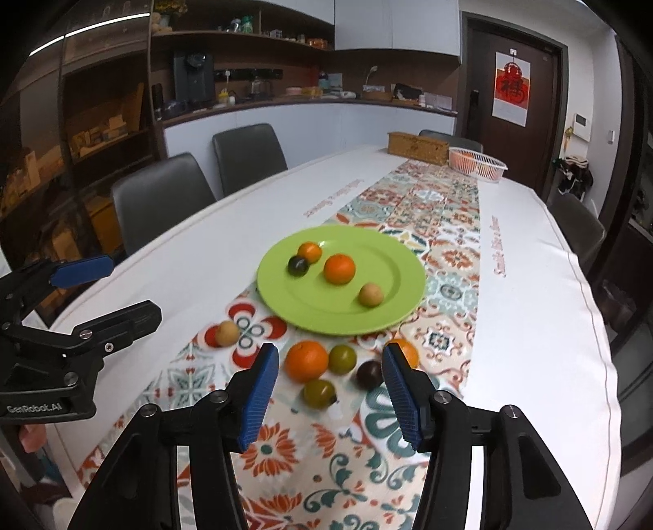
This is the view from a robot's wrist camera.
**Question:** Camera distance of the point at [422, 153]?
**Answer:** About 88.6 centimeters

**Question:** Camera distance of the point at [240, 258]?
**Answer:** About 37.6 centimeters

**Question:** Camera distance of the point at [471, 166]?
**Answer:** About 79.1 centimeters

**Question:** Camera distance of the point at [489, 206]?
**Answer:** About 57.6 centimeters

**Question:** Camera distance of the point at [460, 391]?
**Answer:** About 20.8 centimeters

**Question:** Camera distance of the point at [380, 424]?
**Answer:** About 19.0 centimeters

